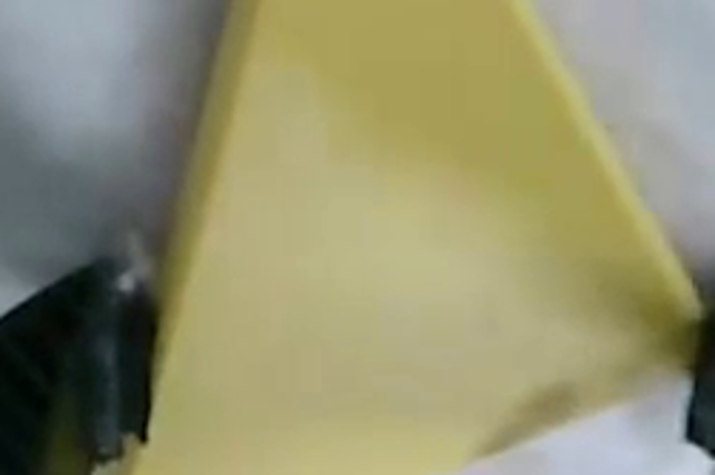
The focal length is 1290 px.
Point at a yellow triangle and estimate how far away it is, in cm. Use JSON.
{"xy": [423, 268], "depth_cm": 11.6}
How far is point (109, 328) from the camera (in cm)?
11.3
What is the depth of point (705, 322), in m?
0.117
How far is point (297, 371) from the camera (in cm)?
12.4
